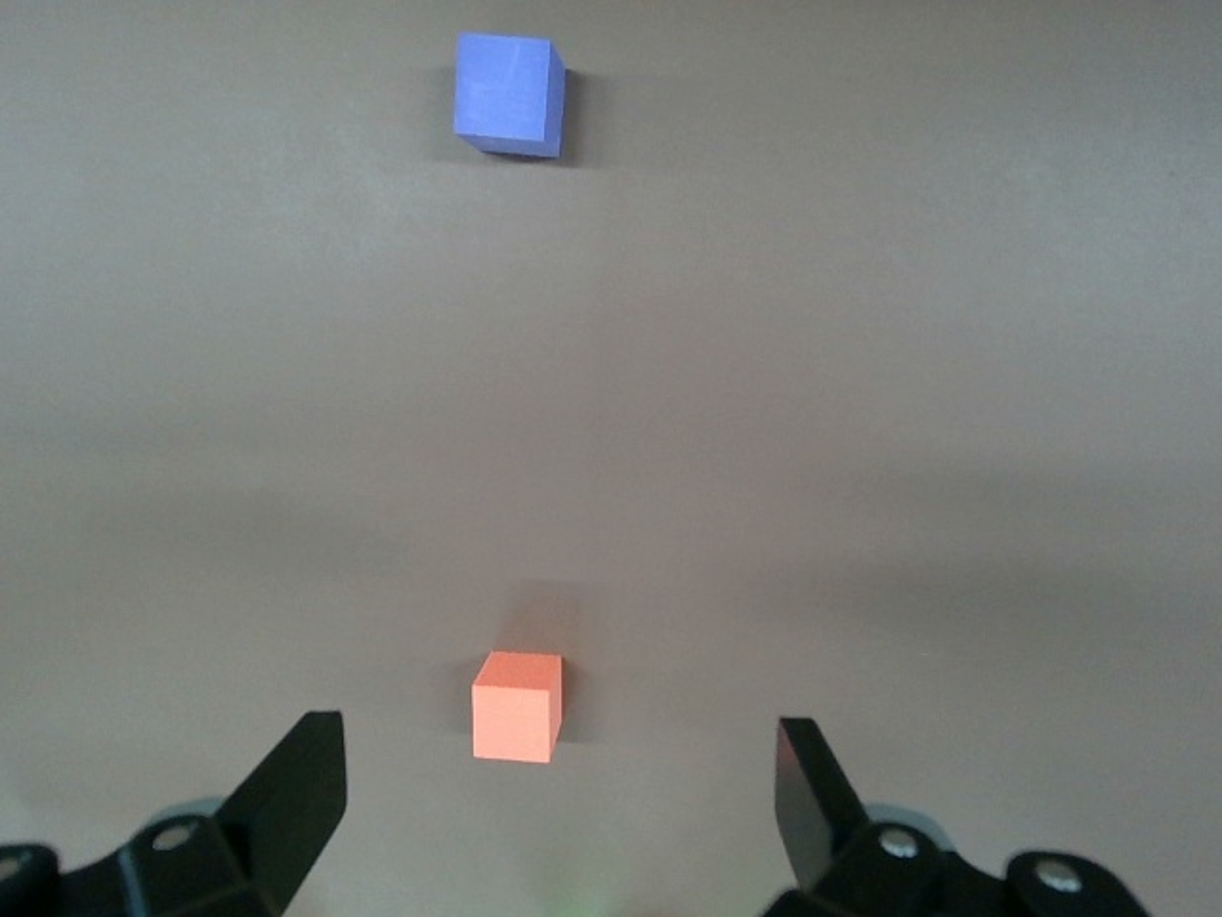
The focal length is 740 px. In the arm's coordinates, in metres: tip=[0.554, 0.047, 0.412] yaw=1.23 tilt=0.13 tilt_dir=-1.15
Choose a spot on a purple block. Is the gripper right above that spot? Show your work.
Purple block: at (508, 92)
Where the gripper would land: (646, 430)
Offset right in the image ≈ -0.085 m
Offset up in the image ≈ 0.228 m
Image right, in the arm's axes = (cos(yaw), sin(yaw)) = (cos(1.23), sin(1.23)) = (0.334, 0.942)
Image up, in the arm's axes = (-sin(yaw), cos(yaw)) = (-0.942, 0.334)
Move = offset right × image right + offset up × image up = -0.085 × (0.334, 0.942) + 0.228 × (-0.942, 0.334) = (-0.243, -0.004) m
New position = tip + move = (0.554, 0.047) + (-0.243, -0.004) = (0.311, 0.043) m
Length of the move = √((-0.243)² + (-0.004)²) = 0.243 m
Lined up (within 0.02 m)? 0.243 ≥ 0.02, so no
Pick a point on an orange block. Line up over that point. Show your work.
Orange block: at (516, 703)
Where the gripper would land: (646, 430)
Offset right in the image ≈ -0.098 m
Offset up in the image ≈ -0.206 m
Image right, in the arm's axes = (cos(yaw), sin(yaw)) = (cos(1.23), sin(1.23)) = (0.334, 0.942)
Image up, in the arm's axes = (-sin(yaw), cos(yaw)) = (-0.942, 0.334)
Move = offset right × image right + offset up × image up = -0.098 × (0.334, 0.942) + (-0.206) × (-0.942, 0.334) = (0.161, -0.161) m
New position = tip + move = (0.554, 0.047) + (0.161, -0.161) = (0.715, -0.114) m
Length of the move = √(0.161² + (-0.161)²) = 0.228 m
Lined up before the move (within 0.02 m)? 0.228 ≥ 0.02, so no
